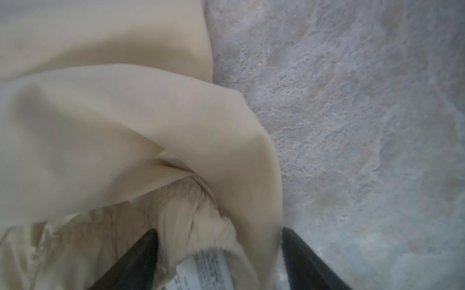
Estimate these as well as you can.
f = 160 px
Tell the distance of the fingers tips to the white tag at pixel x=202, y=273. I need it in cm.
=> 1.8
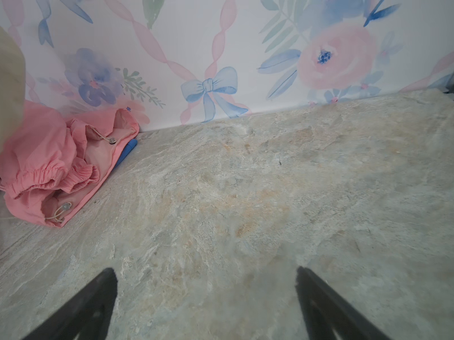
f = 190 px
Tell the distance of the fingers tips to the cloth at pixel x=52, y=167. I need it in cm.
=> 38.2
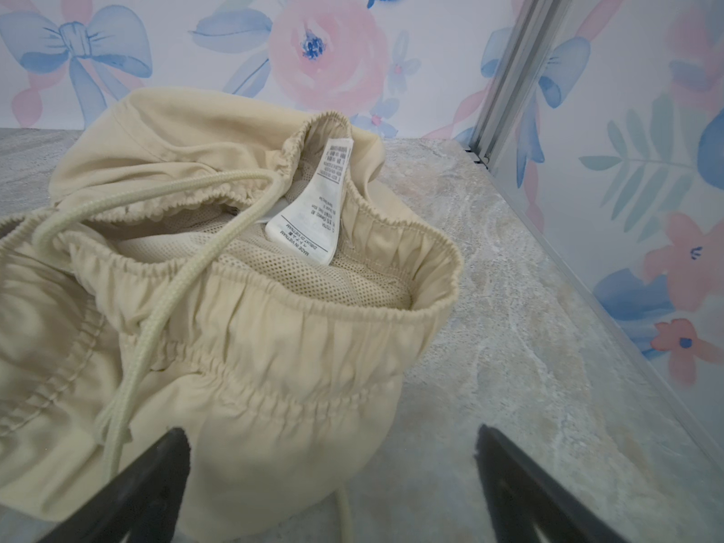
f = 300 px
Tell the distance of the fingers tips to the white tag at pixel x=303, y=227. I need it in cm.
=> 10.6
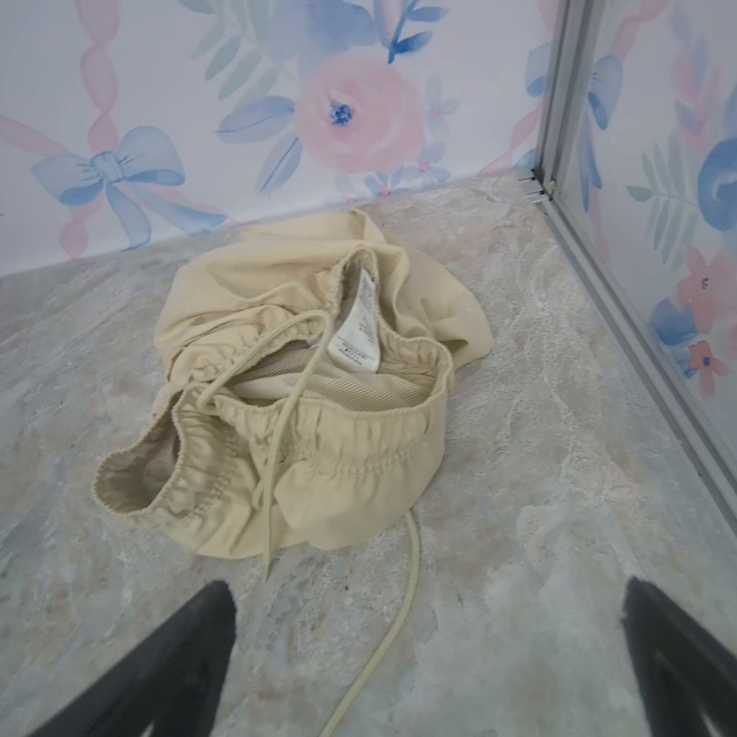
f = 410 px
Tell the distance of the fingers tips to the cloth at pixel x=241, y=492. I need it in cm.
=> 23.3
